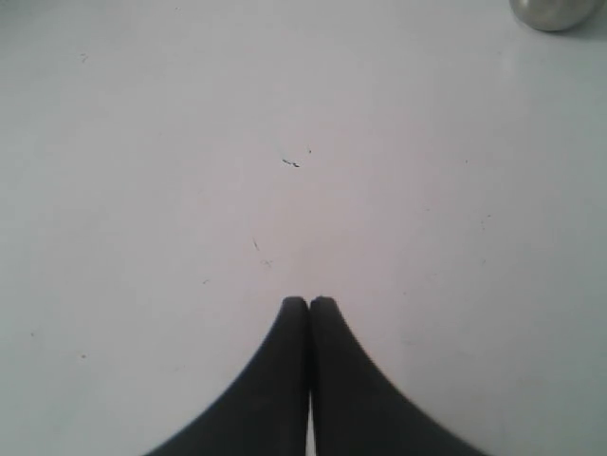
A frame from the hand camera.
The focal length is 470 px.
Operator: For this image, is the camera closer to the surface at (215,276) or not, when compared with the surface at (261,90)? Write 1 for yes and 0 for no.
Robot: 1
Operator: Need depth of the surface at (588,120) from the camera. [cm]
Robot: Measured from the camera, the surface at (588,120) is 31.1 centimetres away.
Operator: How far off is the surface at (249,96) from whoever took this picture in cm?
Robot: The surface at (249,96) appears at a camera distance of 37.2 centimetres.
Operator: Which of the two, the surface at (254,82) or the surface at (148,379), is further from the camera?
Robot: Of the surface at (254,82) and the surface at (148,379), the more remote from the camera is the surface at (254,82).
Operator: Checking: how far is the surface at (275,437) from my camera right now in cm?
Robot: The image puts the surface at (275,437) at a depth of 6.2 centimetres.
